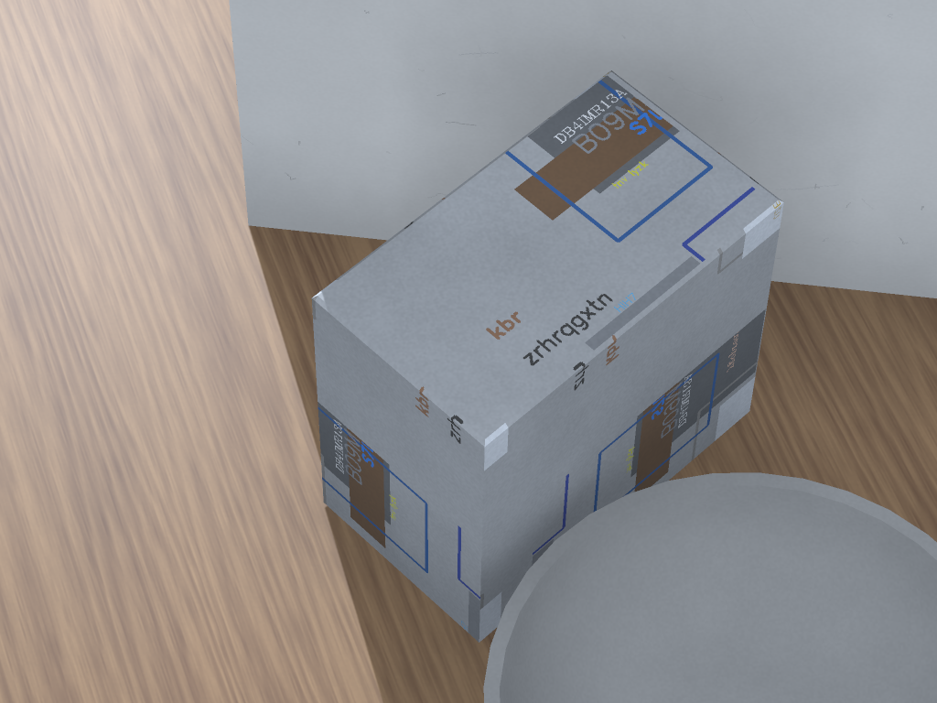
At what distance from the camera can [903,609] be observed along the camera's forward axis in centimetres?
56.5

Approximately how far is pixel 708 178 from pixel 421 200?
90mm

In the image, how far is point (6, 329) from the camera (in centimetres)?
62.0

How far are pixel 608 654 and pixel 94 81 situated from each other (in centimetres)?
19.2

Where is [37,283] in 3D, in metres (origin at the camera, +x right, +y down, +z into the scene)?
(-0.095, -0.015, 0.627)

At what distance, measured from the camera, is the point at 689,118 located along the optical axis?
0.588 m

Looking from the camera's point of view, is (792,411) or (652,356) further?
(792,411)

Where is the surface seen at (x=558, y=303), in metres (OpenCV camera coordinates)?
(0.017, -0.009, 0.534)

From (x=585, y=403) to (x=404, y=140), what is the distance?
0.307 ft

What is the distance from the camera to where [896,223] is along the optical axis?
0.608 m

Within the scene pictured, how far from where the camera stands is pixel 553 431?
0.535 meters

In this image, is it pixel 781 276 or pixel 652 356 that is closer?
pixel 652 356

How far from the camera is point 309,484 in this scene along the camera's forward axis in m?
0.598

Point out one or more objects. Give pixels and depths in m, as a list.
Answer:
- box (542, 345): 0.528 m

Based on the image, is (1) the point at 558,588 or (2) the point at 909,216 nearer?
(1) the point at 558,588

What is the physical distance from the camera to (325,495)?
0.591 m

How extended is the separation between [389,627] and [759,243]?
0.109 meters

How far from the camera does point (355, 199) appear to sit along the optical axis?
0.624 meters
